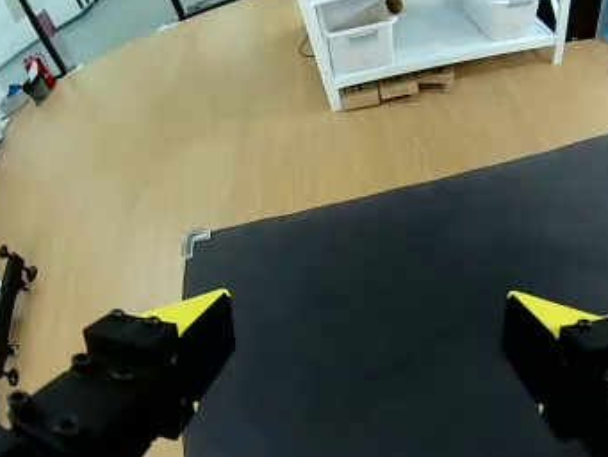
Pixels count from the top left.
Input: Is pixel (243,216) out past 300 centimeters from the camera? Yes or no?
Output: No
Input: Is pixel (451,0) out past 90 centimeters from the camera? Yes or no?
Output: Yes
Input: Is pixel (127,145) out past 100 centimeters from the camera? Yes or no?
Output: Yes
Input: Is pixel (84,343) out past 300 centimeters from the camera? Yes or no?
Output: No
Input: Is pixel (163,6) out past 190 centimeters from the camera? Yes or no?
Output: Yes
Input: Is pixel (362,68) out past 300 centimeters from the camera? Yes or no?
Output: No
